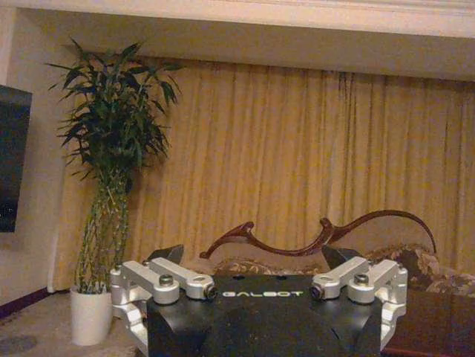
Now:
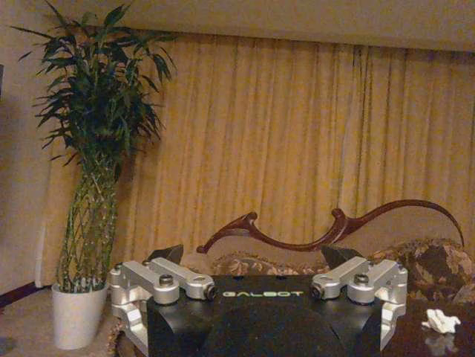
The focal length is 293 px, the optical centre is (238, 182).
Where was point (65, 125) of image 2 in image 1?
[85, 144]
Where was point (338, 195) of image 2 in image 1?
[326, 207]
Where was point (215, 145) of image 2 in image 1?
[215, 161]
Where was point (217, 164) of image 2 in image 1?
[217, 178]
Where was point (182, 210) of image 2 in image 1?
[185, 220]
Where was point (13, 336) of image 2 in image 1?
[34, 334]
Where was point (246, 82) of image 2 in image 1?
[243, 104]
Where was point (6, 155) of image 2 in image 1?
[27, 170]
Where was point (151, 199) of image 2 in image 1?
[157, 210]
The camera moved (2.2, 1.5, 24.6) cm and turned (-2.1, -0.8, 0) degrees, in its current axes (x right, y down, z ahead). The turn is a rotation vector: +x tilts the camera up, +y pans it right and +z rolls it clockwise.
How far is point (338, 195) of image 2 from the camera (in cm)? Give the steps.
Match in image 1: (326, 207)
Lens distortion: small
Without the rotation = (326, 207) rotated by (2.1, 0.8, 0) degrees = (330, 196)
Disparity in x = 330 − 338 = -8 px, too small to triangulate
Estimated depth ≈ 239.3 cm
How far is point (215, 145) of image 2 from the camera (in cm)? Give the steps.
Match in image 1: (215, 161)
Lens distortion: small
Without the rotation = (215, 161) rotated by (2.1, 0.8, 0) degrees = (219, 150)
Disparity in y = 150 − 145 = 5 px, too small to triangulate
Estimated depth ≈ 245.1 cm
